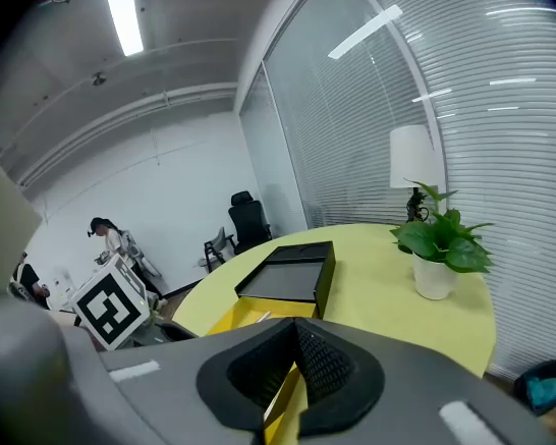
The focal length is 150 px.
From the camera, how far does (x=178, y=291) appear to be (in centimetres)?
221.0

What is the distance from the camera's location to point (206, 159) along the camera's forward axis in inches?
90.94

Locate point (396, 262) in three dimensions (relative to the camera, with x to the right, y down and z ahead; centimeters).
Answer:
(34.7, 11.2, 36.4)

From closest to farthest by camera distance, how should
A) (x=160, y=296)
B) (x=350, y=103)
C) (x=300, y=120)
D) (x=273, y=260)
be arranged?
(x=273, y=260) < (x=350, y=103) < (x=300, y=120) < (x=160, y=296)

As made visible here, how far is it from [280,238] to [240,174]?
1.884m

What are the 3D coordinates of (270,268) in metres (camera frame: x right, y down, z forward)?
(-0.024, 0.137, 0.449)

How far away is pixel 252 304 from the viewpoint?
1.146ft

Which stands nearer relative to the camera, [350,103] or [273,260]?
[273,260]

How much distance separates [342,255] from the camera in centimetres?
52.0

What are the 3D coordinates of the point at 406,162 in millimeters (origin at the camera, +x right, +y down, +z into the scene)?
(354, -180, 336)

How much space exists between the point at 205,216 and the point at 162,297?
4.912 ft

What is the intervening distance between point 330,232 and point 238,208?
73.48 inches

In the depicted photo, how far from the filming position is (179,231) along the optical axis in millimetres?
2233

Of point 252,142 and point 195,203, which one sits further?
point 195,203

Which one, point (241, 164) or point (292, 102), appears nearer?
point (292, 102)

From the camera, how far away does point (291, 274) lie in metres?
0.382

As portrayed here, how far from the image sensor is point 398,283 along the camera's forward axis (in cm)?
28.4

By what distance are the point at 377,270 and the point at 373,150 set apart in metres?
0.623

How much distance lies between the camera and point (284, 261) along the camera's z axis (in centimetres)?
44.9

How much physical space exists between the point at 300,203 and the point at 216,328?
4.208ft

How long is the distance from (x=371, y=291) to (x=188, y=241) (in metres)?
2.583

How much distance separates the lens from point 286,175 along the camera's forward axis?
1519 mm

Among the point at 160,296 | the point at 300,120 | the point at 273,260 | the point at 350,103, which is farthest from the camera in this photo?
the point at 160,296
